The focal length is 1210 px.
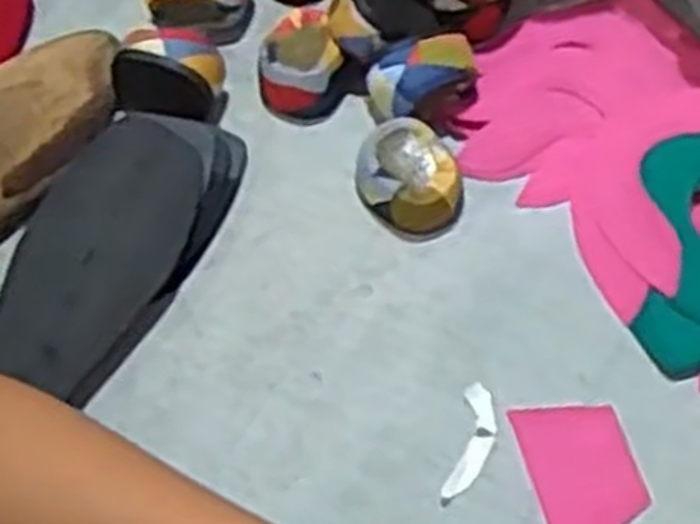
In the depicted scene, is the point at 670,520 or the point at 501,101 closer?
the point at 670,520

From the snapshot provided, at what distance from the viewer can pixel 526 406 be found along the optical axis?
2.096 feet

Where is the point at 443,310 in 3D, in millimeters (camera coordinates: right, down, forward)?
(52, 26, 663)

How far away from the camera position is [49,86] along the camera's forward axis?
0.71 m

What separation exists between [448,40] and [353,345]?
0.18 metres

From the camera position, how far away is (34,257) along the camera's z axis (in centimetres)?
67.1

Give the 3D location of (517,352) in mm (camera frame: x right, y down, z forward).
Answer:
(91, 49, 651)

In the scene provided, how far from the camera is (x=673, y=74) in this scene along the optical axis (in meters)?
0.70

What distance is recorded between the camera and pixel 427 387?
64.5cm

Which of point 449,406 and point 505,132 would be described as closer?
point 449,406

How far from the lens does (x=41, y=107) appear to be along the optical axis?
699 millimetres

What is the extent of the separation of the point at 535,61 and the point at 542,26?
1.00 inches

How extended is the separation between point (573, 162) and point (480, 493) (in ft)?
0.66

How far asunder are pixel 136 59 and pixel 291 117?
0.321 ft

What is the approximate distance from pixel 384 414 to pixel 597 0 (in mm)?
295

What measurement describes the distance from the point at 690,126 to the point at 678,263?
0.09m

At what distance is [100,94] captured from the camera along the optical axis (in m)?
0.71

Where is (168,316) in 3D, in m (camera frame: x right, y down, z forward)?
(-0.101, 0.030, 0.681)

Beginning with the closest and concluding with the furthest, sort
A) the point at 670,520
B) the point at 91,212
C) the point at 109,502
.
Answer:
the point at 109,502, the point at 670,520, the point at 91,212

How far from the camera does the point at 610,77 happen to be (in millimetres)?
710

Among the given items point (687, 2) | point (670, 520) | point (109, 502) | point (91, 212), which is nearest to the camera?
point (109, 502)

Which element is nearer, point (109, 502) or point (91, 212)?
point (109, 502)

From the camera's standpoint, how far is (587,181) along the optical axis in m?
0.69
